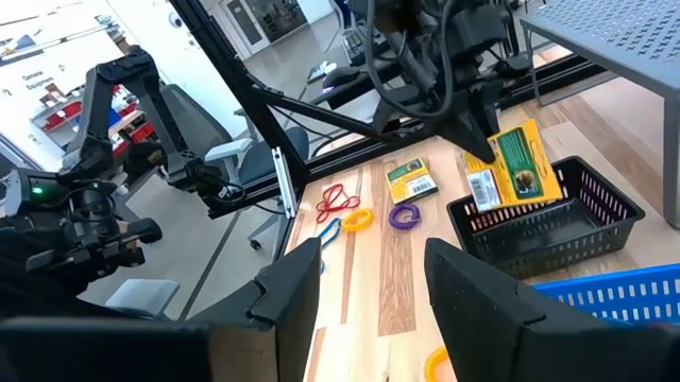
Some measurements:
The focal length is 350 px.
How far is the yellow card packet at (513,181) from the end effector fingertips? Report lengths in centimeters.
About 26.0cm.
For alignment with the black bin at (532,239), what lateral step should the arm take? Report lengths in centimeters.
21.0cm right, more or less.
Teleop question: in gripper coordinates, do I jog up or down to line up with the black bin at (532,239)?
You'd move down.
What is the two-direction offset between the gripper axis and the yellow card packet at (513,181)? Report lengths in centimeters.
Move the gripper 15.0cm right and 4.7cm down.
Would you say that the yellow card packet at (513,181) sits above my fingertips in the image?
Yes.
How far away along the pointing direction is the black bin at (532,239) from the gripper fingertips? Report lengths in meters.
Roughly 0.254m ahead of the tips.
